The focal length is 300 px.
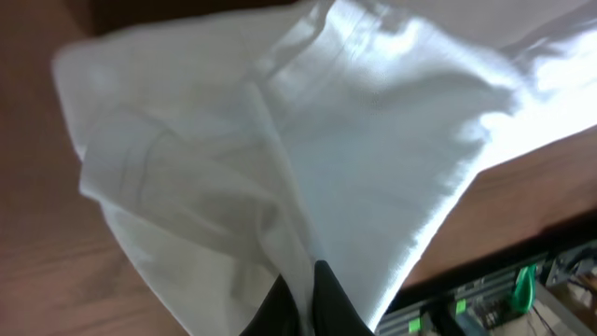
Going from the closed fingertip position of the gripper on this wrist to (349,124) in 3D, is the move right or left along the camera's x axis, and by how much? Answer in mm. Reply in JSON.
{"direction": "right", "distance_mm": 35}

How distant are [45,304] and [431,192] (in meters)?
0.335

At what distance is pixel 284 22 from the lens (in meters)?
0.180

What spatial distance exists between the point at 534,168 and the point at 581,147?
0.056 meters

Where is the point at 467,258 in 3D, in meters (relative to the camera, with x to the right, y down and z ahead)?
(0.203, 0.109, 0.366)

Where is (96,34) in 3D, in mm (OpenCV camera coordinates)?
(-112, -74, 164)

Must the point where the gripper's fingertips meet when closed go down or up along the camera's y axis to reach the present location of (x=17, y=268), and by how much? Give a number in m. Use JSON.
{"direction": "down", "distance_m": 0.040}

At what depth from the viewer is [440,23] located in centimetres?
20.6

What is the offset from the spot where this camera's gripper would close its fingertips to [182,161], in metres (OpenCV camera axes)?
(-0.075, -0.039, 0.098)

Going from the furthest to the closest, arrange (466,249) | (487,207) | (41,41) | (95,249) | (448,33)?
(466,249) → (487,207) → (95,249) → (448,33) → (41,41)

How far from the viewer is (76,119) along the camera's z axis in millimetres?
174

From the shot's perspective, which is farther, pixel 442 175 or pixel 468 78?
pixel 442 175

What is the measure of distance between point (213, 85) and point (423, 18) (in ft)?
0.475

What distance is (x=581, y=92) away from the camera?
26.2 centimetres

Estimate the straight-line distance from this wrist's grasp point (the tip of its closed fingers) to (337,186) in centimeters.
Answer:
14.8

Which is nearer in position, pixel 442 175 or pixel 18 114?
pixel 18 114

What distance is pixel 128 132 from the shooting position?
0.596 ft

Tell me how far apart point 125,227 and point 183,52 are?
0.409ft

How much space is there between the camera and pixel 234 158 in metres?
0.202

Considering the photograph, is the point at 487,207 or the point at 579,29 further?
the point at 487,207

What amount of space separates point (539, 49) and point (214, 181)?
267 millimetres

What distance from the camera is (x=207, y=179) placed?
20.3 centimetres

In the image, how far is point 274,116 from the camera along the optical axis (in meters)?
0.198

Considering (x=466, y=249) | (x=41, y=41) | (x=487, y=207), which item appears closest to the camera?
(x=41, y=41)

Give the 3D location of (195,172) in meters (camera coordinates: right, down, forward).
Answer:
(-0.069, 0.002, 0.199)

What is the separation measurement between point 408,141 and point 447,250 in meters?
0.180

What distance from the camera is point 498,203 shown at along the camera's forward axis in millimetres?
326
